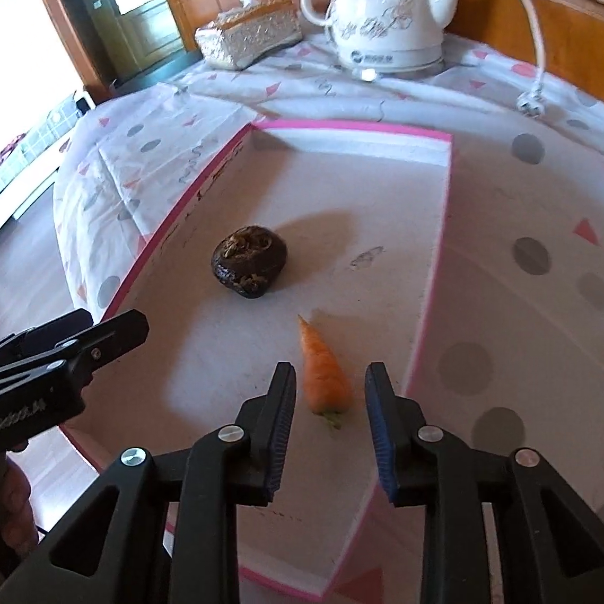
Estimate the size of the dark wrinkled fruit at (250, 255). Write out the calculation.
Actual span ≈ 4.4 cm
Opposite edges: (229, 288), (268, 229)
Span in the image = √((268 − 229)² + (288 − 229)²) = 71 px
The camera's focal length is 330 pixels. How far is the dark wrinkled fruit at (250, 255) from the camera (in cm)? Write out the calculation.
Depth = focal length × actual span ÷ span in the image = 330 × 4.4 ÷ 71 = 20.5 cm
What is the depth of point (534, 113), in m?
0.26
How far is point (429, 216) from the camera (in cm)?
21.5
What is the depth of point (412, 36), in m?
0.30
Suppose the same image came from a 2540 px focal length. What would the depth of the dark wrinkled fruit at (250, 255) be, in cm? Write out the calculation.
Depth = focal length × actual span ÷ span in the image = 2540 × 4.4 ÷ 71 = 157.4 cm
